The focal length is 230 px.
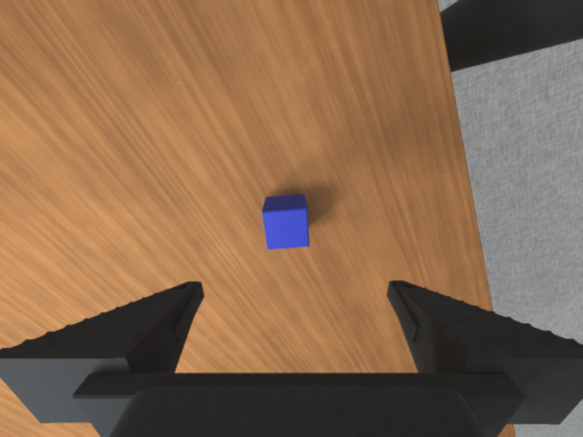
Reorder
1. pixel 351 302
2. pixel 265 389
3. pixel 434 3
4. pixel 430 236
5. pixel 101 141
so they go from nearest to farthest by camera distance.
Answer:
pixel 265 389
pixel 434 3
pixel 101 141
pixel 430 236
pixel 351 302

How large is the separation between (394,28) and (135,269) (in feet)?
1.049

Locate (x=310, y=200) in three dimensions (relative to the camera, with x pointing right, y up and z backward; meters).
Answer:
(0.018, 0.017, -0.214)

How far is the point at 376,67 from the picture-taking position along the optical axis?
0.170 metres

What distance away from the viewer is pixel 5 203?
0.211 m

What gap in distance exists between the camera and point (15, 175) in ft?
0.656

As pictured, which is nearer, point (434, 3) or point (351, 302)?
point (434, 3)

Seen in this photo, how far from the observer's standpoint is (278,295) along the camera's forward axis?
0.263m

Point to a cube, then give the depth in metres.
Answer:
(286,221), 0.183 metres

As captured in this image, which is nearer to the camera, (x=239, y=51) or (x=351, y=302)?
(x=239, y=51)

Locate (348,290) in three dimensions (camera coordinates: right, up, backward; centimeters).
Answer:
(6.6, -8.4, -26.1)

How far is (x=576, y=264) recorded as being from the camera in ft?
3.282

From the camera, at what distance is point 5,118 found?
18.1 centimetres

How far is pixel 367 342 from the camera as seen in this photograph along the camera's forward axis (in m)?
0.300

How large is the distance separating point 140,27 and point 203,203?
13.3 cm

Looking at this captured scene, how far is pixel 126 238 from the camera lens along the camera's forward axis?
0.228 meters

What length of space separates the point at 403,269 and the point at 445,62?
0.625 ft

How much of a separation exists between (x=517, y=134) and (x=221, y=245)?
1.042 m
